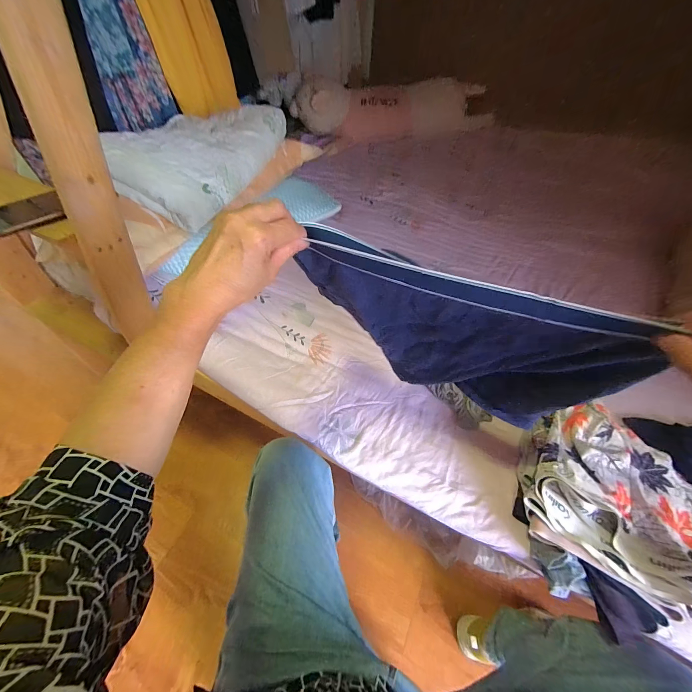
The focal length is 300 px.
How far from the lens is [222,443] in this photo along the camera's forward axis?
38.30 inches

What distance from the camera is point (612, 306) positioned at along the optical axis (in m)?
0.829

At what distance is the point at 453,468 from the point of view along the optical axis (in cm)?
52.2

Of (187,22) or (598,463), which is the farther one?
(187,22)

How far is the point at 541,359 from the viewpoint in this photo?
330 mm

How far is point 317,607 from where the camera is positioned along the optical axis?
400 millimetres

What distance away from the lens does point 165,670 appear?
2.201 feet

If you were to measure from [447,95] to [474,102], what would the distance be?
0.129m

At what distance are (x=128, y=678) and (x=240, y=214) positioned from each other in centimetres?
100.4

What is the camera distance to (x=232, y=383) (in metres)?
0.581

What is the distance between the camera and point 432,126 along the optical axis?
1.393 metres

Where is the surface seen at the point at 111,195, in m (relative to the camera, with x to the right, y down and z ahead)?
(-0.342, -0.220, 0.433)

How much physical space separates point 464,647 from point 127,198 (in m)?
1.202

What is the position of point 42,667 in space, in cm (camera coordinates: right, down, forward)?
(-14.6, 15.5, 14.3)

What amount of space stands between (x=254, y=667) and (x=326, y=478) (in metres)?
0.243

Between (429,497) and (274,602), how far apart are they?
0.269m

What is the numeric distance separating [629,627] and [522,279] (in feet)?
2.527

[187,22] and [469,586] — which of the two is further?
[187,22]

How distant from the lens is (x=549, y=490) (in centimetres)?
43.3

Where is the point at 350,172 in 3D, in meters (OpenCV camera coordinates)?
(0.018, -0.732, 1.256)

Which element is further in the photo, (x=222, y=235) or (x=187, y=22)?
(x=187, y=22)

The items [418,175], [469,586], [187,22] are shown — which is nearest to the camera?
[469,586]

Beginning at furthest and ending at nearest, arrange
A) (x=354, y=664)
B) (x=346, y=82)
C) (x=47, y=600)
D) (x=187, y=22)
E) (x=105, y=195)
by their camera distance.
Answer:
(x=346, y=82), (x=187, y=22), (x=105, y=195), (x=354, y=664), (x=47, y=600)
